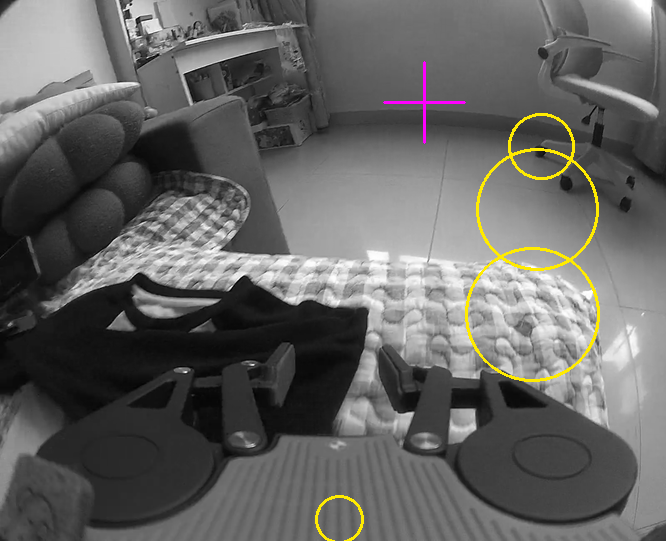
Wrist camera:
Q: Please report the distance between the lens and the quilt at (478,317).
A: 21.2 centimetres
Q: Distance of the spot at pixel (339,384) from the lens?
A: 18.3 centimetres
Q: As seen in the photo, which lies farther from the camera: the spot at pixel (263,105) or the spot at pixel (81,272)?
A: the spot at pixel (263,105)
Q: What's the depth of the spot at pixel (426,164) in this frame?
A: 128.5 centimetres
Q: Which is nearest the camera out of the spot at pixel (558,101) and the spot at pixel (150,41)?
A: the spot at pixel (150,41)
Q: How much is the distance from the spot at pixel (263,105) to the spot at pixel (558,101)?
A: 174.3 centimetres
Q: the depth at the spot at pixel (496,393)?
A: 7.1 centimetres
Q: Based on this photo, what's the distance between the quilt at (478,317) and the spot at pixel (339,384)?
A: 11.4 centimetres
